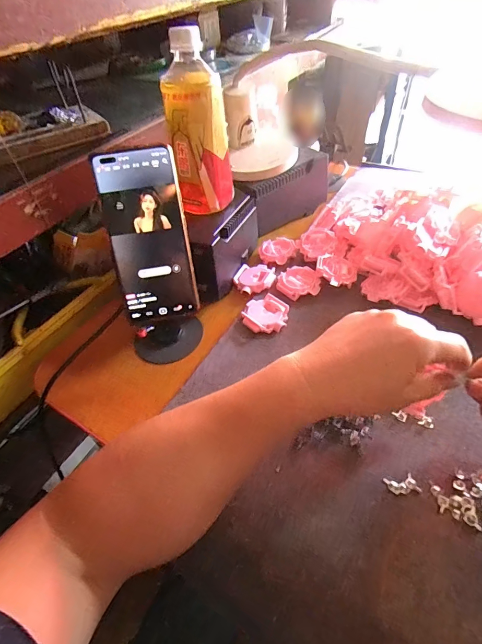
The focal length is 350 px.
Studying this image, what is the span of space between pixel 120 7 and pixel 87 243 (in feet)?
0.89

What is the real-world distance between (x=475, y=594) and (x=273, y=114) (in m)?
0.66

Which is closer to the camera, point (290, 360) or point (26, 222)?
point (290, 360)

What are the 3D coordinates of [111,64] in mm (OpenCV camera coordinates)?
(-233, -464, 625)

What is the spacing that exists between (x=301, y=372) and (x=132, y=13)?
0.45 metres

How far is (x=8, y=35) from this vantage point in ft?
0.99

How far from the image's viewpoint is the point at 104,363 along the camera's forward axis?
1.282ft

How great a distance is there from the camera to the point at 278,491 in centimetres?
28.7

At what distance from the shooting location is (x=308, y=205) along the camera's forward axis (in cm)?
56.1

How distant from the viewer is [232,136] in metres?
0.53

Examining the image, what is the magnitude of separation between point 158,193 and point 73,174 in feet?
0.40

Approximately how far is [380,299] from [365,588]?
0.28 m

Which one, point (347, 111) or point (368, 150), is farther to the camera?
point (368, 150)

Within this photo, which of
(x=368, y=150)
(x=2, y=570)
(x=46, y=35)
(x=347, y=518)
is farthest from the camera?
(x=368, y=150)

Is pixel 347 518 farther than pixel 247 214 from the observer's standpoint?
No

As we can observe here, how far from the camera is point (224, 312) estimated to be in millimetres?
442

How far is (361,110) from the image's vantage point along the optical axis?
0.98 m

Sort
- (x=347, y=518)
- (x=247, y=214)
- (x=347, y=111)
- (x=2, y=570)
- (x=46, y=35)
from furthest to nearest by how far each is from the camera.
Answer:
(x=347, y=111) > (x=247, y=214) > (x=46, y=35) > (x=347, y=518) > (x=2, y=570)

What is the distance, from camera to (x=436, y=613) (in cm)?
23.1

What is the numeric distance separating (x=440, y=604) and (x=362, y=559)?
0.166 feet

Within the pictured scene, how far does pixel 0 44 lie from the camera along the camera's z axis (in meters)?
0.30

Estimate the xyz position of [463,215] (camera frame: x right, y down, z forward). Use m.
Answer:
(0.279, -0.134, 0.440)

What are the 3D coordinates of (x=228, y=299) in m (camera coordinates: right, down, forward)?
(-0.016, -0.030, 0.456)
